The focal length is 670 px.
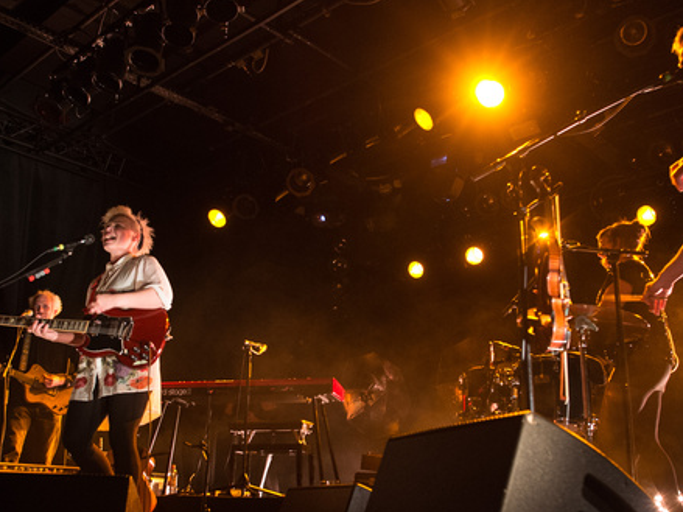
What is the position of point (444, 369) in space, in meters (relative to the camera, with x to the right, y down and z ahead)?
(1.50, 1.69, 9.86)

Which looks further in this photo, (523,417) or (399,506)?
(399,506)

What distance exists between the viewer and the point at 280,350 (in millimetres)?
10676

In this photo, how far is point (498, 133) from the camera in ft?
26.7

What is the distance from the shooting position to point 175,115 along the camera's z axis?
392 inches

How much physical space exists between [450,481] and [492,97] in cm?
610

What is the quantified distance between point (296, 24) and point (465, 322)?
4830 millimetres

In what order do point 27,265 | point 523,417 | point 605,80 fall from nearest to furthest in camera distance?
point 523,417 < point 605,80 < point 27,265

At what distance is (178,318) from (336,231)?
2.97 m

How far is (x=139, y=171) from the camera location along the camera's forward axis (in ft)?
36.2

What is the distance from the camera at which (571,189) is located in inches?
356

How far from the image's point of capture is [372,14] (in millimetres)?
7719

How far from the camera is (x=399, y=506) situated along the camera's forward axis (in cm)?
184

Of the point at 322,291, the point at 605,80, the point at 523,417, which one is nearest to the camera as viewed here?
the point at 523,417

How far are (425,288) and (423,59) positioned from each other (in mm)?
3605

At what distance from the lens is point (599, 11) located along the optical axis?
22.3ft

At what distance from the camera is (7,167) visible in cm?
939

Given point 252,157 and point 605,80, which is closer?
point 605,80

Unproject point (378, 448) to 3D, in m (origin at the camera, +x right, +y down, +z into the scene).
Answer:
(0.51, 2.69, 9.16)

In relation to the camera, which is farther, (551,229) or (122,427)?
(551,229)

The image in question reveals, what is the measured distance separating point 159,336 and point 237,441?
417 cm

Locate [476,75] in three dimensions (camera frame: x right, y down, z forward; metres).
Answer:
(1.38, -1.85, 7.15)

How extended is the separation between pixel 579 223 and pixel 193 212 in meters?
6.00
